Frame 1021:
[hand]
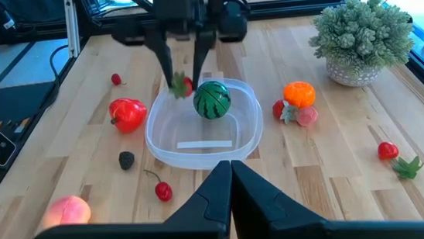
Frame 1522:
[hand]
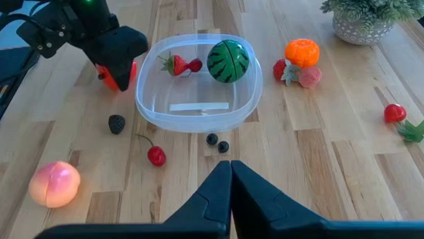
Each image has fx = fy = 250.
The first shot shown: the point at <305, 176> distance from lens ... 35.3 cm
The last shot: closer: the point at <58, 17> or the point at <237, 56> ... The point at <58, 17>
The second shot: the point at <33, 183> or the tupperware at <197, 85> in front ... The point at <33, 183>
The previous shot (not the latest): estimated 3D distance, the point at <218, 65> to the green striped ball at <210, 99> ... 20.6 cm
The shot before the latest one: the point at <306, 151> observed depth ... 38.3 cm
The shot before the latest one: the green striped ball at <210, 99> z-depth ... 38.7 cm
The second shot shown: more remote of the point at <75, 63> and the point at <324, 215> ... The point at <75, 63>
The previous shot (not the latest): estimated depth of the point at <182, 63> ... 59.0 cm
